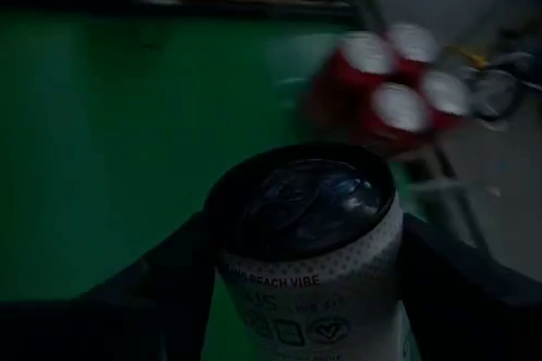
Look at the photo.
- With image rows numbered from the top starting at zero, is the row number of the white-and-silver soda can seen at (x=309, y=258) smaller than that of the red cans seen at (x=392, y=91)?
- no
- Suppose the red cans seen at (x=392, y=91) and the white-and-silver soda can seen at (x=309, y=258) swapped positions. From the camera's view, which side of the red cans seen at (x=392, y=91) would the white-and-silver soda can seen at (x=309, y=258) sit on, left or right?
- right
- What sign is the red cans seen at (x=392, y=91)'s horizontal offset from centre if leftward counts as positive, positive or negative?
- negative
